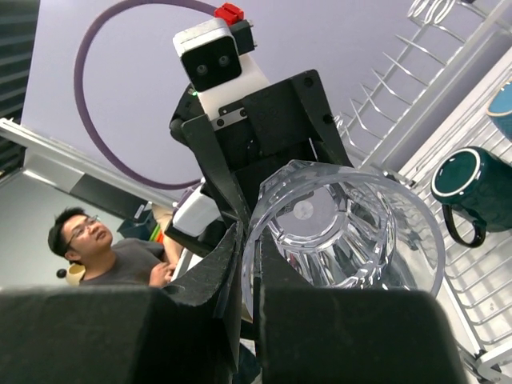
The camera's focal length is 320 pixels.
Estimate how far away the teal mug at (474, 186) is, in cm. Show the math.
Real size ≈ 11.2 cm
Endpoints: (458, 149), (494, 231)
Size in the image = √((494 − 458)² + (231 − 149)²) = 90 px
Depth = focal length × real size / size in the image = 320 × 11.2 / 90 = 39.8 cm
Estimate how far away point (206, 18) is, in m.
0.65
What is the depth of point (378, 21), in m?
0.62
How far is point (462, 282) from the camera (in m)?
0.47
